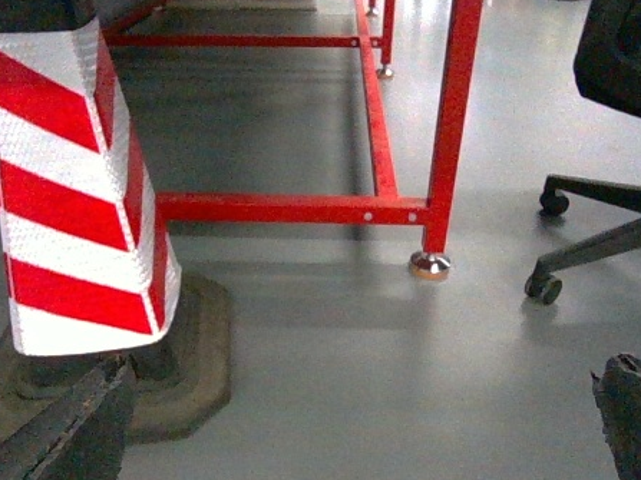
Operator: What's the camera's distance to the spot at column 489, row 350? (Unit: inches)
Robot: 36.8 in
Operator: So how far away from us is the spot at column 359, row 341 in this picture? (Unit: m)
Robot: 0.946 m
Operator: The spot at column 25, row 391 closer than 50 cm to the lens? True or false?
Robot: false
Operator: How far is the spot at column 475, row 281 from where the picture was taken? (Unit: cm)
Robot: 109.5 cm
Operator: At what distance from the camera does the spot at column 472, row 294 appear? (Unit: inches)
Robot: 41.7 in
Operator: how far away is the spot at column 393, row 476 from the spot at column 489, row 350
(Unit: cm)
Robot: 29.9 cm
